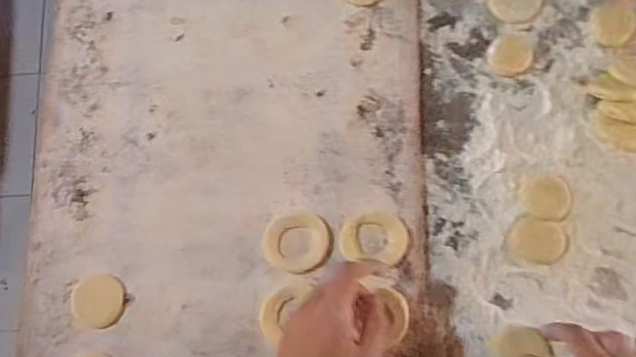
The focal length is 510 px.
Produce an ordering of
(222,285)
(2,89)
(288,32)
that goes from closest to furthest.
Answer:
(222,285)
(288,32)
(2,89)

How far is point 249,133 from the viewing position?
56.8 centimetres

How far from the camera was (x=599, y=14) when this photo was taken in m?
0.633

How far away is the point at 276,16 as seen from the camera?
0.602 m

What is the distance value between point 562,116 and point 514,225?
13.4cm

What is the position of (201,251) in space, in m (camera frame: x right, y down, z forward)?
(-0.125, 0.078, 0.532)

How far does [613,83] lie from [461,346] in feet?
1.070

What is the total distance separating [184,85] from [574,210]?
16.98 inches

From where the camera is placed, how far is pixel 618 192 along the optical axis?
583 mm

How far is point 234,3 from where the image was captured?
602mm

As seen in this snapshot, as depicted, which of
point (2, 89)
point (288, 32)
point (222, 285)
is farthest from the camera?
point (2, 89)

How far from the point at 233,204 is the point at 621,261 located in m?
0.398

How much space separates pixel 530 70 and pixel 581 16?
0.280ft

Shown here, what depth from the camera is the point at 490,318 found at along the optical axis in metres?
0.549

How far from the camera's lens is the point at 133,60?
1.880ft

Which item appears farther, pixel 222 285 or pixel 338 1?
pixel 338 1

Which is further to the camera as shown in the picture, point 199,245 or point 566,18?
point 566,18

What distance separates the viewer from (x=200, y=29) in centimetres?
58.8

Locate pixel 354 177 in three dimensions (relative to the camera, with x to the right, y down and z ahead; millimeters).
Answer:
(36, -1, 566)

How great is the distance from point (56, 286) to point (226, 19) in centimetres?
35.8

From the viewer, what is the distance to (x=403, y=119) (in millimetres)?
585

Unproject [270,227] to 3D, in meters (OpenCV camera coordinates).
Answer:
(-0.052, 0.052, 0.540)

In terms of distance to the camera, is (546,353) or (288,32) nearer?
(546,353)
